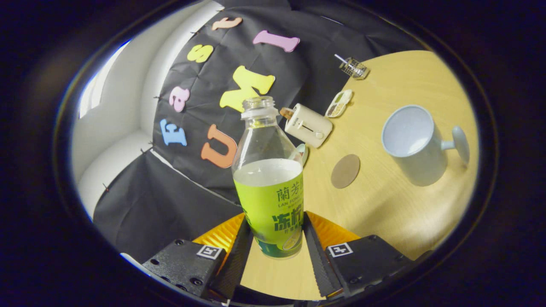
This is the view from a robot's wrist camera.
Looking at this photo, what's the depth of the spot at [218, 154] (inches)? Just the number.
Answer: 37.9
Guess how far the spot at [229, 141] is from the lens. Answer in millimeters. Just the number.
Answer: 910
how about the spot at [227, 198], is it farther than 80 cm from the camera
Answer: yes
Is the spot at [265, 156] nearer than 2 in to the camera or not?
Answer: no
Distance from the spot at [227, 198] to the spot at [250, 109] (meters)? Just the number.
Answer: 1.171
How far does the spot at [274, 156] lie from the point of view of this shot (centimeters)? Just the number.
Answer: 9.9
